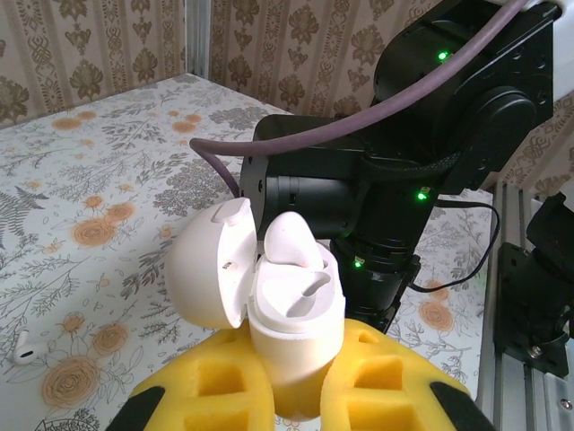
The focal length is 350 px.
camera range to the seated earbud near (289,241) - 9 cm
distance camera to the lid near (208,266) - 6 cm
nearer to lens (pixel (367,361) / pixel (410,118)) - pixel (367,361)
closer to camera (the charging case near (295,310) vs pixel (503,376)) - the charging case near (295,310)
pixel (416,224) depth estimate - 22 cm
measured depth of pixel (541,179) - 64 cm
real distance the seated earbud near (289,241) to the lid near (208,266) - 3 cm
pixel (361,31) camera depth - 66 cm
